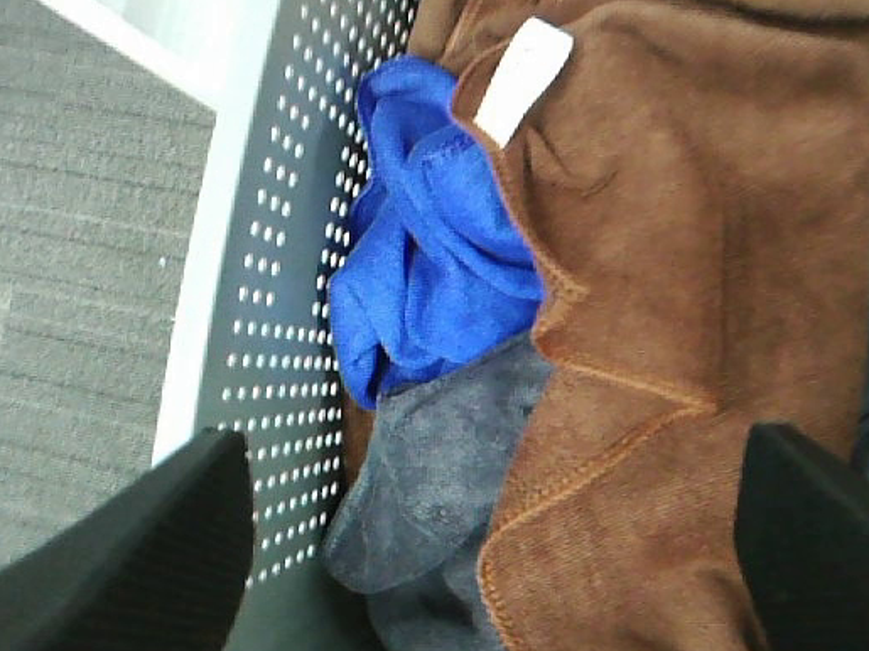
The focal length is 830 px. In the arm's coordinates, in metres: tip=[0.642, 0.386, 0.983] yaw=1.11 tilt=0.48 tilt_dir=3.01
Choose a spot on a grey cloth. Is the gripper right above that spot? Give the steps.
Grey cloth: at (447, 491)
Where the gripper would land: (557, 411)
Error right in the picture ≈ -0.039 m
Error up in the picture ≈ -0.030 m
Picture right, in the arm's axes = (cos(yaw), sin(yaw)) = (cos(1.11), sin(1.11)) = (0.445, 0.896)
Picture up, in the arm's axes = (-sin(yaw), cos(yaw)) = (-0.896, 0.445)
Move = error right · picture right + error up · picture up = -0.039 · (0.445, 0.896) + (-0.030) · (-0.896, 0.445) = (0.010, -0.048) m
Goal = tip + move = (0.642, 0.386) + (0.010, -0.048) = (0.652, 0.338) m
Length of the move = √(0.010² + (-0.048)²) = 0.049 m
Lined up (within 0.02 m)? 0.049 ≥ 0.02, so no
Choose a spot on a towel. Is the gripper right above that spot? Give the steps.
Towel: at (699, 238)
Where the gripper would land: (557, 411)
Error right in the picture ≈ 0.043 m
Error up in the picture ≈ 0.054 m
Picture right, in the arm's axes = (cos(yaw), sin(yaw)) = (cos(1.11), sin(1.11)) = (0.445, 0.896)
Picture up, in the arm's axes = (-sin(yaw), cos(yaw)) = (-0.896, 0.445)
Move = error right · picture right + error up · picture up = 0.043 · (0.445, 0.896) + 0.054 · (-0.896, 0.445) = (-0.029, 0.063) m
Goal = tip + move = (0.642, 0.386) + (-0.029, 0.063) = (0.613, 0.449) m
Length of the move = √((-0.029)² + 0.063²) = 0.069 m
Lined up (within 0.02 m)? 0.069 ≥ 0.02, so no
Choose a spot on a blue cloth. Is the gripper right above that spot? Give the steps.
Blue cloth: at (431, 274)
Where the gripper would land: (557, 411)
Error right in the picture ≈ -0.050 m
Error up in the picture ≈ 0.045 m
Picture right, in the arm's axes = (cos(yaw), sin(yaw)) = (cos(1.11), sin(1.11)) = (0.445, 0.896)
Picture up, in the arm's axes = (-sin(yaw), cos(yaw)) = (-0.896, 0.445)
Move = error right · picture right + error up · picture up = -0.050 · (0.445, 0.896) + 0.045 · (-0.896, 0.445) = (-0.063, -0.025) m
Goal = tip + move = (0.642, 0.386) + (-0.063, -0.025) = (0.579, 0.361) m
Length of the move = √((-0.063)² + (-0.025)²) = 0.068 m
Lined up (within 0.02 m)? 0.068 ≥ 0.02, so no
